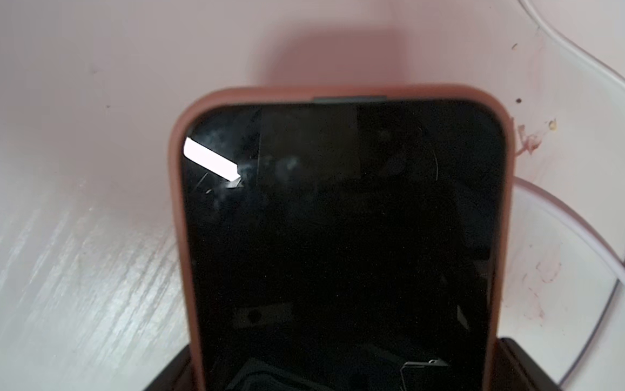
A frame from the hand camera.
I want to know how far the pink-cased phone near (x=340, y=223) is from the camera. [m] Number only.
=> 0.078
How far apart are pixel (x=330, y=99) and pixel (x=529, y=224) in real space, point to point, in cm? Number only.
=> 10.3
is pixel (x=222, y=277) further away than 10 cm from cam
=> Nope.
